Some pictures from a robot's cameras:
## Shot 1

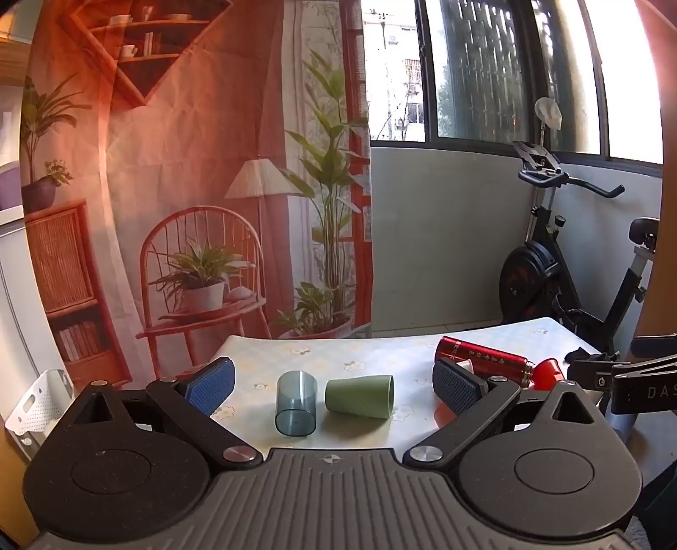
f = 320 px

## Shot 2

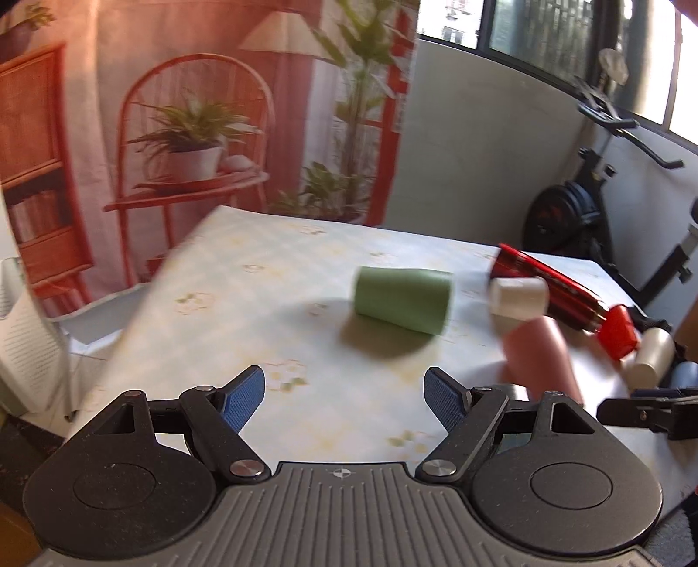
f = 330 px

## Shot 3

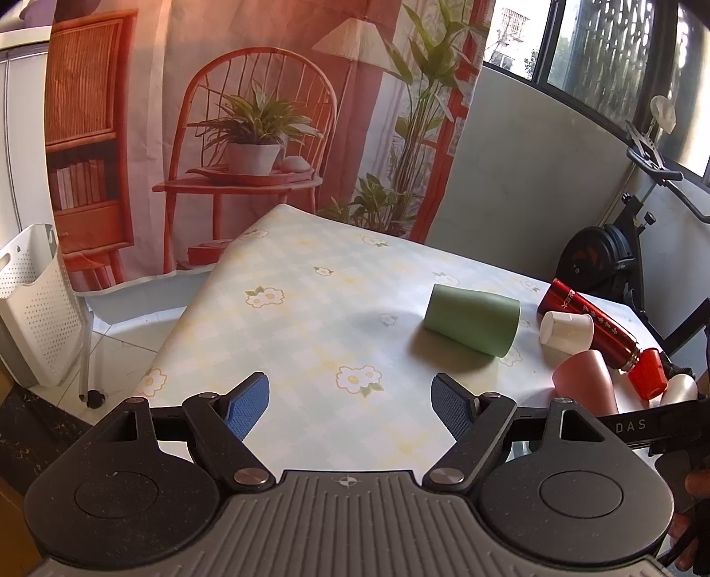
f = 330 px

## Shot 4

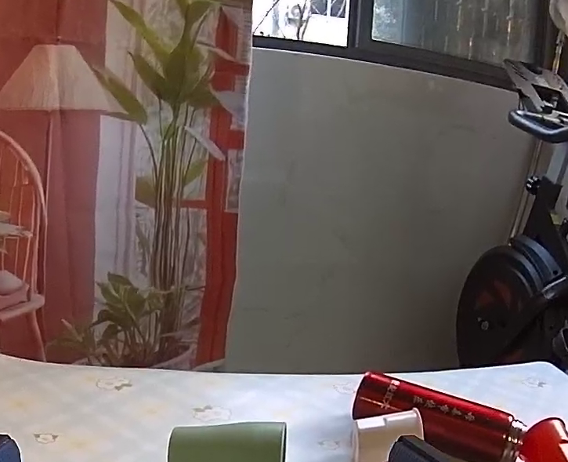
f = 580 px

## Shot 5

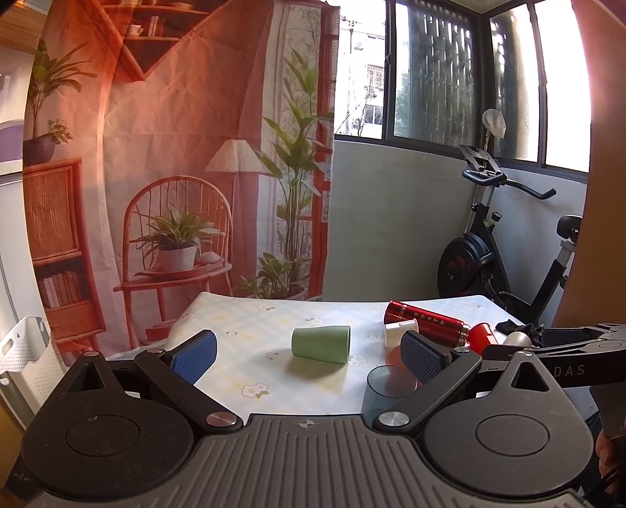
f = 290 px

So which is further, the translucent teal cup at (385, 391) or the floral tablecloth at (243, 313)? The floral tablecloth
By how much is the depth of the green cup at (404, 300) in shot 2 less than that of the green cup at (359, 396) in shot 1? 0.13 m
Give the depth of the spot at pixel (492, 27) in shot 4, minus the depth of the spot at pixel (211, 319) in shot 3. 1.62 m
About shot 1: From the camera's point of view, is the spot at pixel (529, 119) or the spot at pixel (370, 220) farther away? The spot at pixel (529, 119)
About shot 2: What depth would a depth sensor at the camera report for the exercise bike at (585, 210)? Approx. 1.00 m
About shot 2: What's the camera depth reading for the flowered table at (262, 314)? Approx. 0.35 m
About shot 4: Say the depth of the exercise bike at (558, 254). Approx. 1.37 m
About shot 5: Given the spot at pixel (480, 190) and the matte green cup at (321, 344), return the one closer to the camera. The matte green cup at (321, 344)
